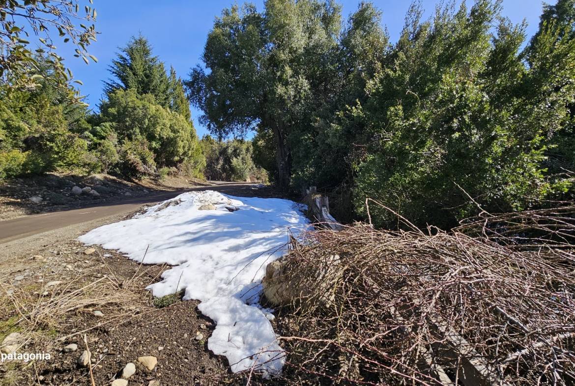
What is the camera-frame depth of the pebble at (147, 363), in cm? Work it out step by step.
Opposite edges: (137, 361), (157, 361)
True size across the view ≈ 15.4 cm
Size in the image = 157 − 137 = 20 px
Focal length ≈ 230 px
Depth = focal length × true size ÷ size in the image = 230 × 15.4 ÷ 20 = 177.1 cm
